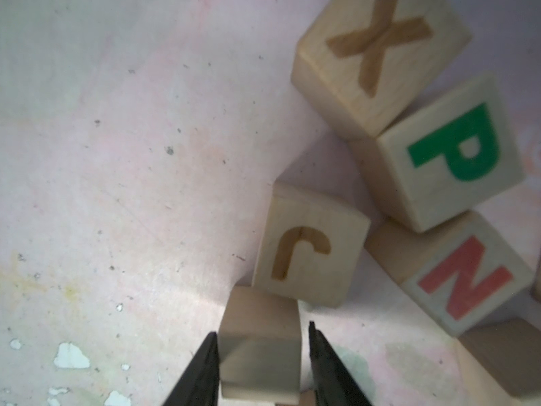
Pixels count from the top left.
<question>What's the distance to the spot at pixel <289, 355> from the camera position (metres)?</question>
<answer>0.075 m</answer>
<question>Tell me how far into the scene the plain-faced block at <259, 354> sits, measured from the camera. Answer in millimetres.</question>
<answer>74 mm</answer>
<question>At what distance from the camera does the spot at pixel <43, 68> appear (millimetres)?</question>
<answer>87 mm</answer>
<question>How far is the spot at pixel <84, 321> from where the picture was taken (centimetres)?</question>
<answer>11.2 cm</answer>
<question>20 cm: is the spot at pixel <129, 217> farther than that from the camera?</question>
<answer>No</answer>
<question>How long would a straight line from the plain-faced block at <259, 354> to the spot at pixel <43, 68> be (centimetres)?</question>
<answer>13.0 cm</answer>
